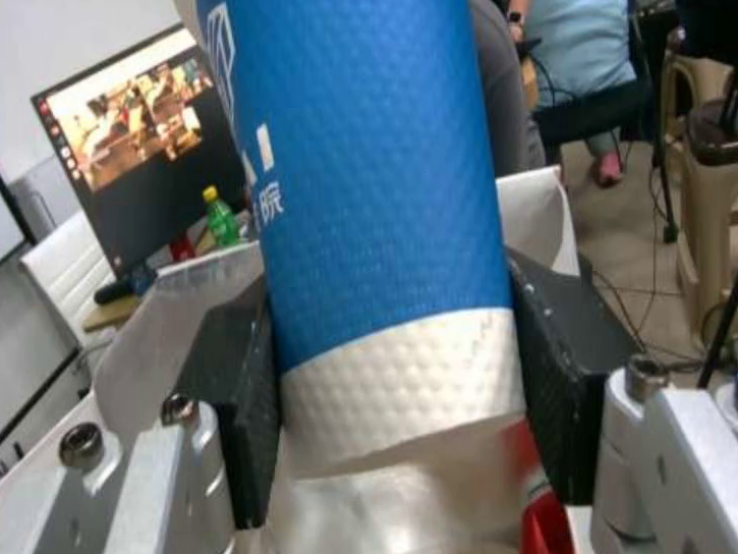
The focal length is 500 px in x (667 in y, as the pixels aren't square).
Q: What's the depth to the surface at x=202, y=491? A rough figure will do.
A: 74 mm
Q: I need to know if the surface at x=119, y=195 is closer than 2600 mm to the camera.
A: Yep
Q: depth from camera for the surface at x=358, y=276
A rough figure will do.
A: 88 mm
Q: Of the surface at x=353, y=194 and the surface at x=237, y=219, which lies nearer to the camera?
A: The surface at x=353, y=194
Q: distance from the surface at x=358, y=276 to the surface at x=353, y=194? A rough figure will do.
A: 11 mm
